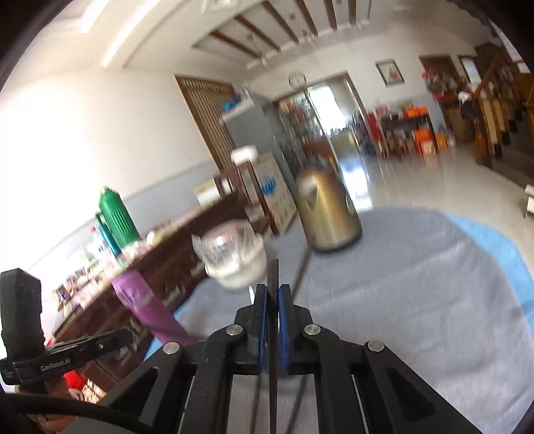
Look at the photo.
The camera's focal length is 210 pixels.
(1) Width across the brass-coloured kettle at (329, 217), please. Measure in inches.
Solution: 5.4 in
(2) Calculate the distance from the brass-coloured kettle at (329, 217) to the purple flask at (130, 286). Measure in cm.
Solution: 45.3 cm
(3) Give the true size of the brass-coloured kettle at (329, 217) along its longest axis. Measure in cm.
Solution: 21.0 cm
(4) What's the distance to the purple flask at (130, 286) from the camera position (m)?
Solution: 0.301 m
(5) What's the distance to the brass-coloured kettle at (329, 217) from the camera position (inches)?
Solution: 18.8 in
